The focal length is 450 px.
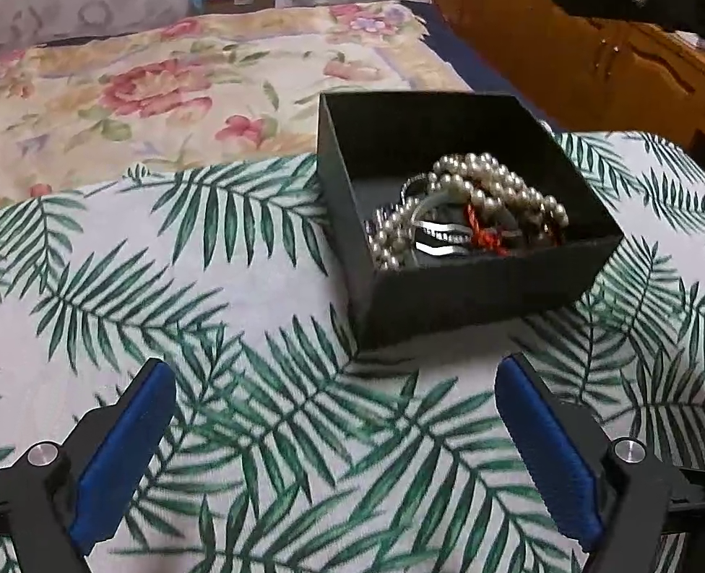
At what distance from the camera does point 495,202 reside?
0.23m

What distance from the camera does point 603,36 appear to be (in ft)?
3.60

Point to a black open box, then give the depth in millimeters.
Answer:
[482,285], 183 millimeters

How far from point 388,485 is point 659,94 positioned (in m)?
1.36

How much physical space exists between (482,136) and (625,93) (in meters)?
1.24

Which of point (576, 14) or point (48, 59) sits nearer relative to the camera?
point (576, 14)

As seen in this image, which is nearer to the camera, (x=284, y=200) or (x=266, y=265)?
(x=266, y=265)

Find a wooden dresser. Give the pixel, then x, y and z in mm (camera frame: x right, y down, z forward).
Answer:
[627, 68], at (863, -645, 1059)

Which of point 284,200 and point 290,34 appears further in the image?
point 290,34

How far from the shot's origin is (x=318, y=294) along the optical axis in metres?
0.22

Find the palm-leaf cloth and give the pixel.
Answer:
[266,472]

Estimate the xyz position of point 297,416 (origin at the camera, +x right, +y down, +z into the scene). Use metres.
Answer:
(-0.023, 0.056, 0.183)

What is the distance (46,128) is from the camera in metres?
0.75

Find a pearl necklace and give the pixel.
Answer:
(497,183)

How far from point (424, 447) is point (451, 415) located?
20 mm

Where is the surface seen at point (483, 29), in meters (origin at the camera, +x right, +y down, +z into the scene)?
(0.587, -1.101, 1.645)

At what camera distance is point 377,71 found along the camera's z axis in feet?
3.17

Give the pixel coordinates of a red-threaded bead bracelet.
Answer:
(482, 235)

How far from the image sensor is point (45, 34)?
4.472 feet

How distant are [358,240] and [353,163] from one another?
0.10 meters

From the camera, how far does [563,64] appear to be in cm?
130.6

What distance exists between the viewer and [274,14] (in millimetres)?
1131
